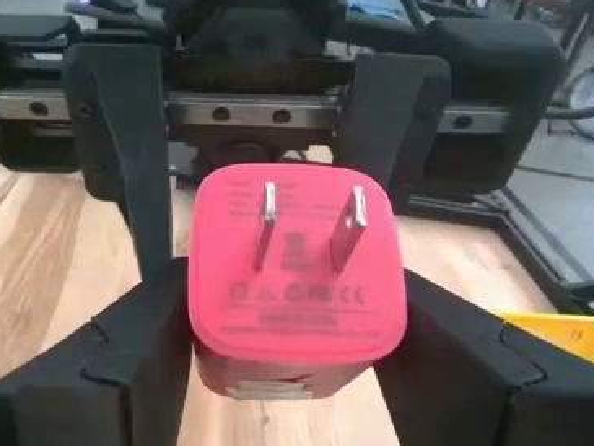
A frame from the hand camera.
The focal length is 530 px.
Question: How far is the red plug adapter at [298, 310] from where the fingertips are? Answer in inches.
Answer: Roughly 1.1 inches

